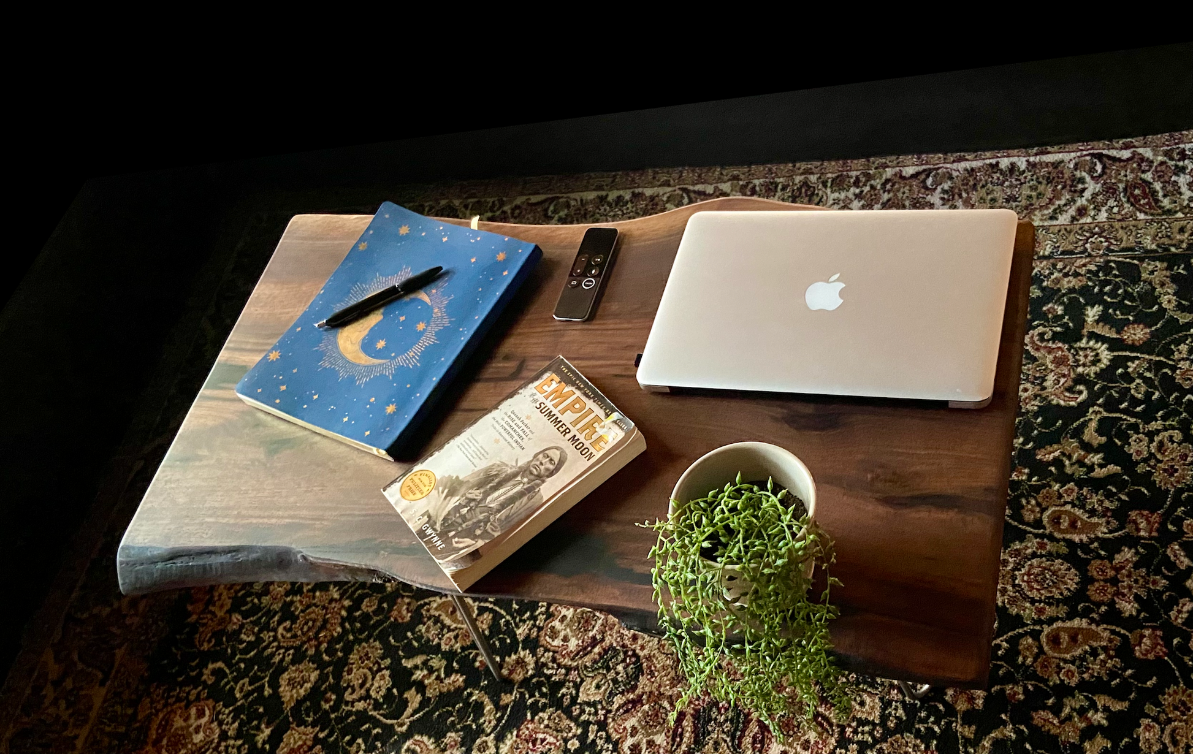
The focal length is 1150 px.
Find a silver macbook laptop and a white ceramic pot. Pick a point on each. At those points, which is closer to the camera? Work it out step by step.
Silver macbook laptop: at (835, 303), depth ≈ 98.3 cm
White ceramic pot: at (750, 471), depth ≈ 86.6 cm
Depths: 86.6 < 98.3
Closer: white ceramic pot
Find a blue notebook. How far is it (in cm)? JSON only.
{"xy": [394, 335], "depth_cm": 111.9}
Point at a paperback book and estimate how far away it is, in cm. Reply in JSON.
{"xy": [513, 470], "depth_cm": 96.3}
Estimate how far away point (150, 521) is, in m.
1.068
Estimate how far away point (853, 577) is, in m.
0.876
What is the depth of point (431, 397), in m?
1.057
